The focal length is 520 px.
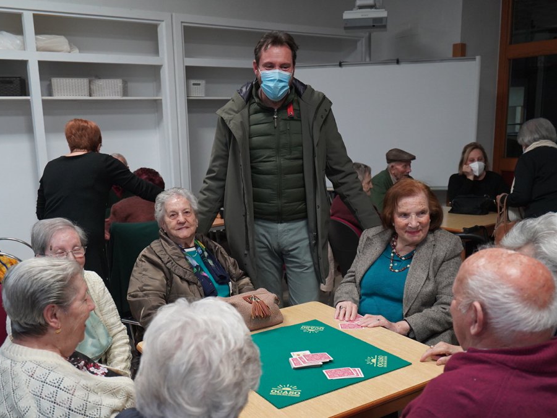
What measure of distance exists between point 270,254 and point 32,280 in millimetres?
1457

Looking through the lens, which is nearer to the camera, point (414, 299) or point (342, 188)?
point (414, 299)

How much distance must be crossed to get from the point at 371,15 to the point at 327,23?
3.85ft

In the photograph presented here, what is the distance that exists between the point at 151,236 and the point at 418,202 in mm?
1539

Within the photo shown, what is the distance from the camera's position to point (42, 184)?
124 inches

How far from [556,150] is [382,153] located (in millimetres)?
2139

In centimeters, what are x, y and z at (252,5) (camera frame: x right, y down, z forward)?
(-29, -226, 574)

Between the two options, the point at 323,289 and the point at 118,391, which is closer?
the point at 118,391

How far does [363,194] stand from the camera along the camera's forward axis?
8.82 feet

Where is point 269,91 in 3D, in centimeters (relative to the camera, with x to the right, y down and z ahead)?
(-4, -56, 249)

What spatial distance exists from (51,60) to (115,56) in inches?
22.5

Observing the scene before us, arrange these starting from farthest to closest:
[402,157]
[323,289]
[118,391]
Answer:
[402,157]
[323,289]
[118,391]

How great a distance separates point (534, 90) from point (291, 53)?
4244mm

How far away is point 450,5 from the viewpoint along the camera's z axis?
576 centimetres

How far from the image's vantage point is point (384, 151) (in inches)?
219

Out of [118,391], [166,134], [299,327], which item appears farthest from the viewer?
[166,134]

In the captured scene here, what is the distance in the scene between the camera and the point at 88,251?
10.6 feet

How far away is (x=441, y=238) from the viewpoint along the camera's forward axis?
232 centimetres

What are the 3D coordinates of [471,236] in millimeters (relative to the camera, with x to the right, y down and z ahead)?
(1070, 151, 2880)

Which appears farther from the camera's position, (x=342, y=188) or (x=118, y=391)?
(x=342, y=188)

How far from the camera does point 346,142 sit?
5.63 meters

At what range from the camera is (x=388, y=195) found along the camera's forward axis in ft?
7.91

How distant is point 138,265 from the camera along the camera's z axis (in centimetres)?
235
